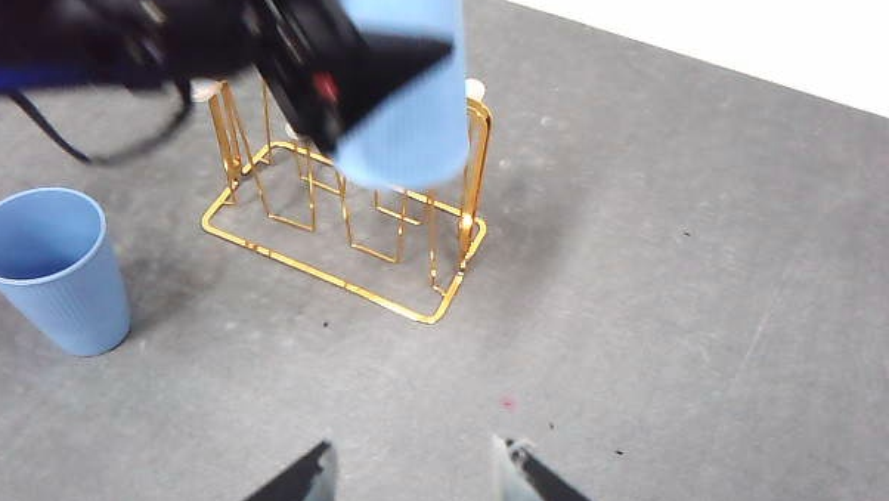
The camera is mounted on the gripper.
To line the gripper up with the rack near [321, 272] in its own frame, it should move 3.5 inches to the left and 3.4 inches down.
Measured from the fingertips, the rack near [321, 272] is 17.4 inches away.
